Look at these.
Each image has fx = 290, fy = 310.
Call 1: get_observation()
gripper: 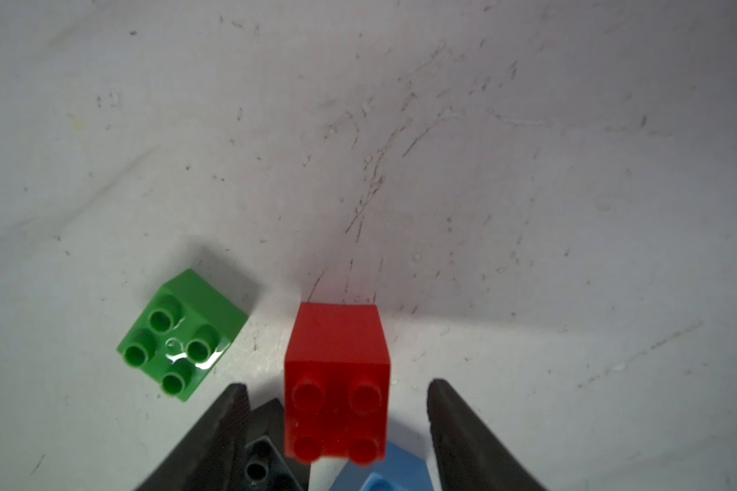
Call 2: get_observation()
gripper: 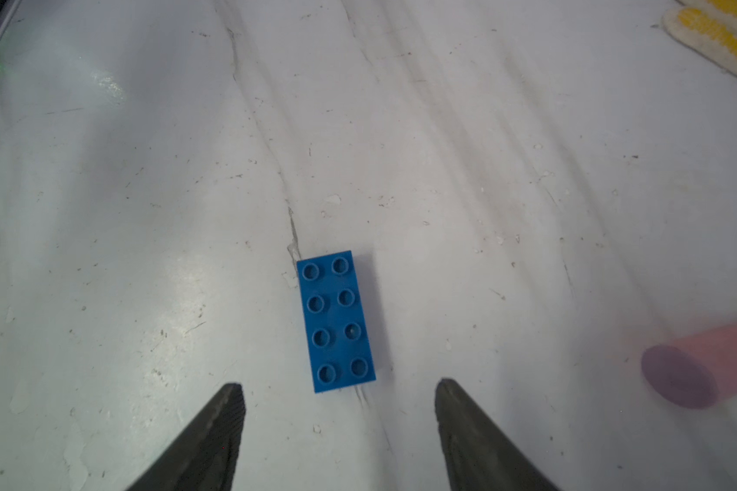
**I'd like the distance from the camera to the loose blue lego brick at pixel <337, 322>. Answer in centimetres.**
The loose blue lego brick at pixel <337, 322> has a depth from the camera of 15.5cm.

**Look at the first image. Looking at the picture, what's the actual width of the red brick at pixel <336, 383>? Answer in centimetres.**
The red brick at pixel <336, 383> has a width of 3.1cm.

